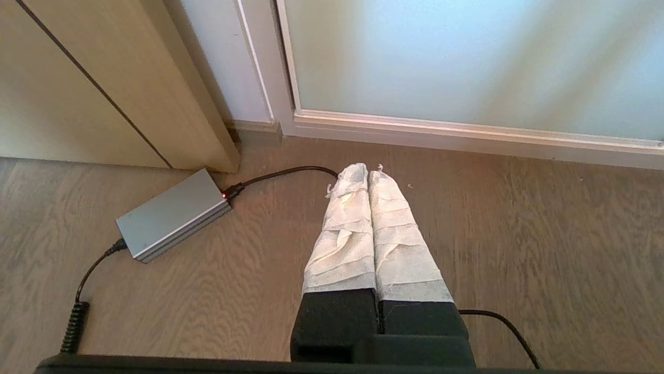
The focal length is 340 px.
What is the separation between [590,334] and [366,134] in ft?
2.014

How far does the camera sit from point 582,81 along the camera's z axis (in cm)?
61.8

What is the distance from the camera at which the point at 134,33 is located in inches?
17.38

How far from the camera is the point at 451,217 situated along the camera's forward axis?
2.478 ft

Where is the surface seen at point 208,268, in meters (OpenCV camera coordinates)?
(-0.263, 0.165, 0.717)

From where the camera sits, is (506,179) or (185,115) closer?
(185,115)

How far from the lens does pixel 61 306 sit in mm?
686

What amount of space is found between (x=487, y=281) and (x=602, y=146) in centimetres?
42.3

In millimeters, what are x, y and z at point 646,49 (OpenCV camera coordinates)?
(507, -228, 544)

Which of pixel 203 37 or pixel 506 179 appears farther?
pixel 506 179

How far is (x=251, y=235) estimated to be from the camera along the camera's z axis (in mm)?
745

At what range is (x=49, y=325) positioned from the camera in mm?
669

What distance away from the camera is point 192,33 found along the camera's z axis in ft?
1.861

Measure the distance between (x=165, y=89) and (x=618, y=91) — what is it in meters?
0.808

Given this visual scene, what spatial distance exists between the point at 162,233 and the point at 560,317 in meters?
0.815

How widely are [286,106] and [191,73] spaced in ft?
0.832

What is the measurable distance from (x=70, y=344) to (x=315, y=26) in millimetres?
746

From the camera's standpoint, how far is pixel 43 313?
0.680 m

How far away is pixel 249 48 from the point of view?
0.594 metres

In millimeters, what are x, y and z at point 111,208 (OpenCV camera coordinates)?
(-513, 40, 780)

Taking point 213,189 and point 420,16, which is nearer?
point 420,16
